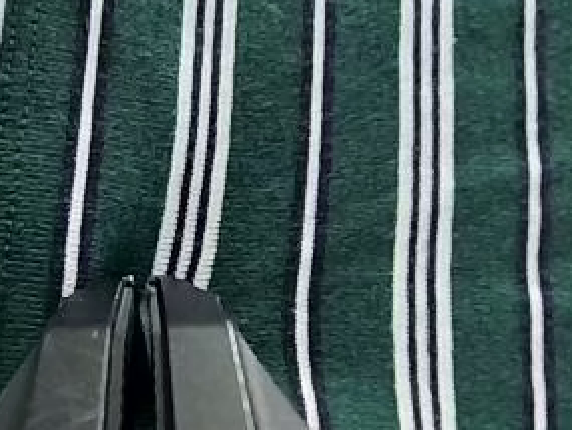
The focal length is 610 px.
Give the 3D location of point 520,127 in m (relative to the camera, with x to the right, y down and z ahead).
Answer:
(0.046, -0.017, 0.139)

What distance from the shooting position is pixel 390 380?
0.385ft

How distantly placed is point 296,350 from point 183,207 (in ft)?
0.107

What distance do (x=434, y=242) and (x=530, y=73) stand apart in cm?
4.5

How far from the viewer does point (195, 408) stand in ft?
0.213

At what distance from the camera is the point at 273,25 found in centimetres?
12.4

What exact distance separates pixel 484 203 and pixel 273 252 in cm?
4.5

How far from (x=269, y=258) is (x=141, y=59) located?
0.143 ft

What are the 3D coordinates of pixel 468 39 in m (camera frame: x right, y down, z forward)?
(0.036, -0.036, 0.141)

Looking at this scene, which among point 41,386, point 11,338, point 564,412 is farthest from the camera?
point 564,412

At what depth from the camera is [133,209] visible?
0.104 metres

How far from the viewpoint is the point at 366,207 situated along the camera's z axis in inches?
4.81

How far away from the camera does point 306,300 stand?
11.4 cm

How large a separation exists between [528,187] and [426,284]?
3.1cm

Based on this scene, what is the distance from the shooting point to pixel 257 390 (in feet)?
0.228

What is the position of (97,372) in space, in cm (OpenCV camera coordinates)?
(-2.1, 1.8, 6.6)

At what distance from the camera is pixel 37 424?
0.059 metres

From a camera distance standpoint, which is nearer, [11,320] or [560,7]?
[11,320]

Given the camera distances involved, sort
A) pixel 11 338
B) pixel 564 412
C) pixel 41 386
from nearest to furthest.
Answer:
pixel 41 386
pixel 11 338
pixel 564 412

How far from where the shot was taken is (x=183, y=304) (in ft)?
0.267

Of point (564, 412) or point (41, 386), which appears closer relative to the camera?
point (41, 386)

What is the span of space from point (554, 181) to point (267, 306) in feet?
0.218

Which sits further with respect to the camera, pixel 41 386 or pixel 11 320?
pixel 11 320
